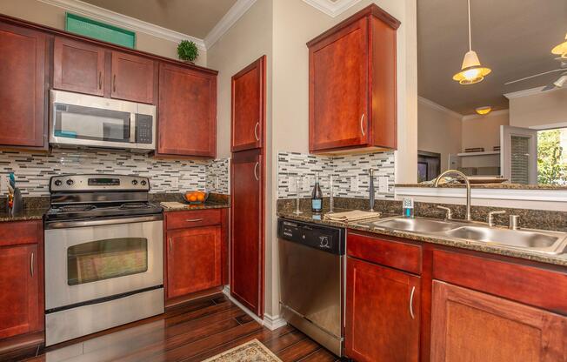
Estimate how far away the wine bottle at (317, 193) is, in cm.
221.1
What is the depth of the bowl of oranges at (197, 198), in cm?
278.5
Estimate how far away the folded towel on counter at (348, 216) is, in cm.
178.9
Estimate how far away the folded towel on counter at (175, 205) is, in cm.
254.3
